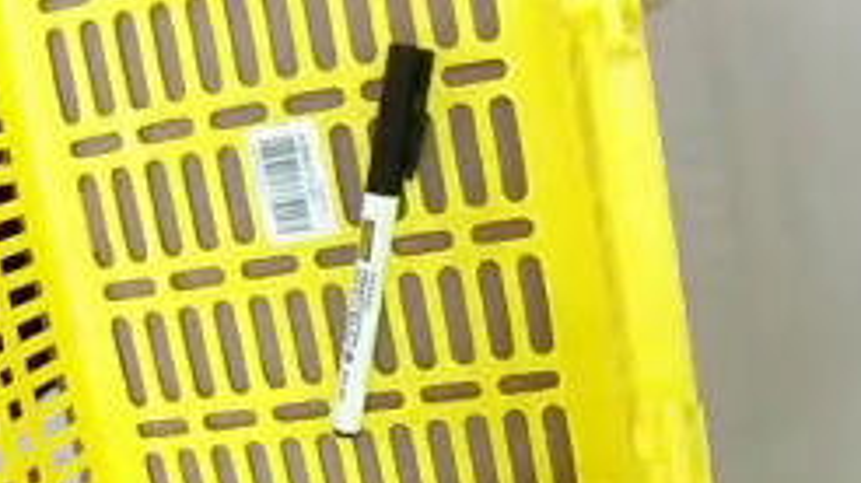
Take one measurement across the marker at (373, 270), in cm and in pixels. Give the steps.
Real size ≈ 13.5 cm
Opposite edges: (344, 433), (414, 47)
Apparent size = √((414 - 344)² + (433 - 47)²) = 392 px
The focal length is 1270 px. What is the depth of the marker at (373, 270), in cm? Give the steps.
Depth = focal length × real size / apparent size = 1270 × 13.5 / 392 = 43.7 cm
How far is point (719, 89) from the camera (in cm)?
40.1
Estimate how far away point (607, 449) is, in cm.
43.5
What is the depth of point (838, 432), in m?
0.429
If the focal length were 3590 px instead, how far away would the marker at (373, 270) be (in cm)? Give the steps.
Depth = focal length × real size / apparent size = 3590 × 13.5 / 392 = 123.6 cm
